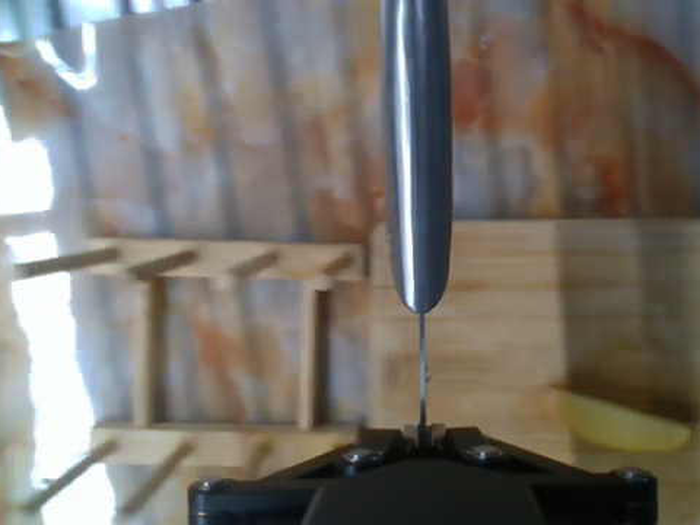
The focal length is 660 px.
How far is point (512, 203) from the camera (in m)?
0.372
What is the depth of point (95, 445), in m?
0.373
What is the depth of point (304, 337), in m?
0.375
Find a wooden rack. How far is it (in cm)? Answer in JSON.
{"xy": [148, 442], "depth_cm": 37.3}
